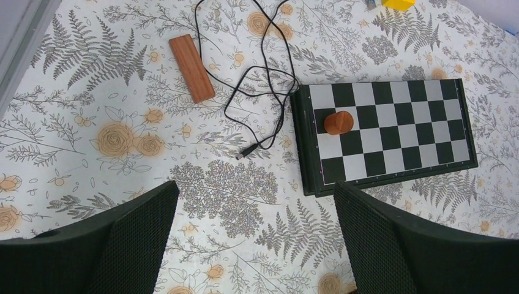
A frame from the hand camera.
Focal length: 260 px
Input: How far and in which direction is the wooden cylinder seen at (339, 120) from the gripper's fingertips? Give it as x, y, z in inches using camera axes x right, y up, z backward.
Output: [4.2, 2.2, -7.7]
